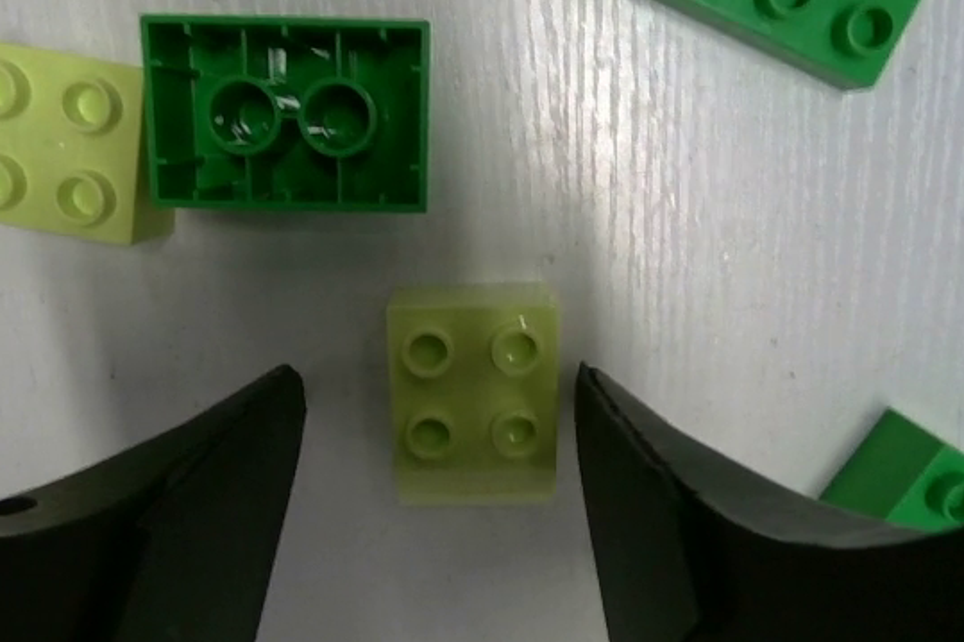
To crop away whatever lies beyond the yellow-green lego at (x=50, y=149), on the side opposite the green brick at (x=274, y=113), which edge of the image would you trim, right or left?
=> left
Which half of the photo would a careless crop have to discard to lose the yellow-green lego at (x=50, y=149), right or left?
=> left
